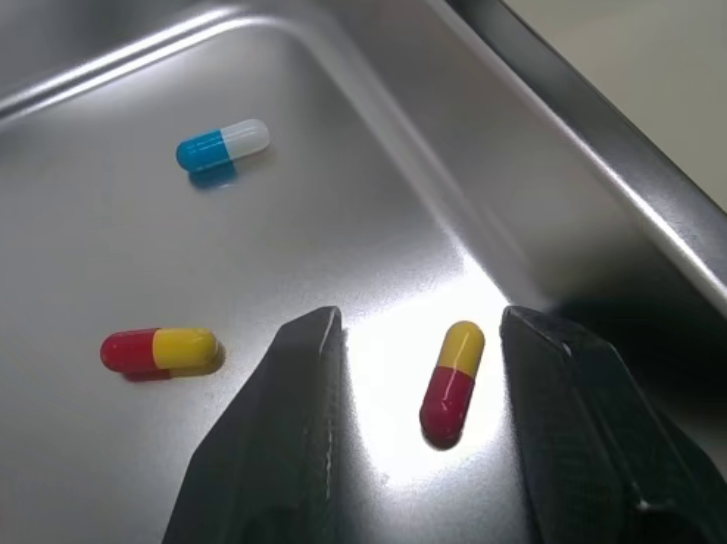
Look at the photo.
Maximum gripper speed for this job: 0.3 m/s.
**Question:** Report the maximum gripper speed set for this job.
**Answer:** 0.3 m/s

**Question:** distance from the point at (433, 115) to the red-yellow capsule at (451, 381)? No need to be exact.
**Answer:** 6 cm

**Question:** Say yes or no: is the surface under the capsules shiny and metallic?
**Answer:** Yes, the surface is shiny and metallic.

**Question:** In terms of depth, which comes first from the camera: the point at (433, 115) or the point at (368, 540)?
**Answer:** The point at (368, 540)

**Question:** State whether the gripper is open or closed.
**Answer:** The gripper is open.

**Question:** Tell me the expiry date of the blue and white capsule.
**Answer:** Can't tell from the photo.

